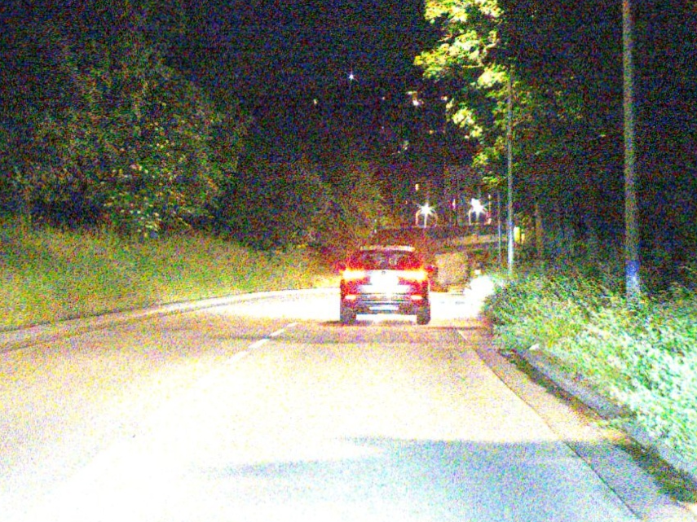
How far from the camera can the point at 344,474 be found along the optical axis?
18.1 m

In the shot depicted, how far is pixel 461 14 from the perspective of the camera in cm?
7077

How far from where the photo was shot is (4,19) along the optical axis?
59.1 m

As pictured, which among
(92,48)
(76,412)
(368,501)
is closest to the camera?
(368,501)

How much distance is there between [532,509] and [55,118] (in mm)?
43459

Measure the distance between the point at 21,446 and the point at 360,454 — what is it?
7.89 ft

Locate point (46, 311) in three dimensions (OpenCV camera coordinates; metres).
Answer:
(-4.88, 0.81, 45.13)

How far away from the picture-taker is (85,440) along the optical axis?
20.9m

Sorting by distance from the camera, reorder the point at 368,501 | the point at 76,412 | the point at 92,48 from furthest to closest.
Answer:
the point at 92,48
the point at 76,412
the point at 368,501

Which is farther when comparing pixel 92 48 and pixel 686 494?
pixel 92 48

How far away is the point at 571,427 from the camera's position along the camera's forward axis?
23.0m

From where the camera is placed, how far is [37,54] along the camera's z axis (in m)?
61.9

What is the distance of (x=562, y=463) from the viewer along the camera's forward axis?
19303 millimetres

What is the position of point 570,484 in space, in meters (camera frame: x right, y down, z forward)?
(1.40, 1.41, 17.68)

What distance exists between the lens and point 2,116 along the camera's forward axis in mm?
58473

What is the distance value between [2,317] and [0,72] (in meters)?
18.3

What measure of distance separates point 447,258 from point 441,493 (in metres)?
38.3

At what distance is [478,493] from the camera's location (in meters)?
16.9

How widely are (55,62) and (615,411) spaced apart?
35654 mm

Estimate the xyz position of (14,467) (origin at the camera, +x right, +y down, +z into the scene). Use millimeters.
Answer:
(-2195, 1352, 18338)

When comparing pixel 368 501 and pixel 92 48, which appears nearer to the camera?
pixel 368 501

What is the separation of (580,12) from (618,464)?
82.2 feet
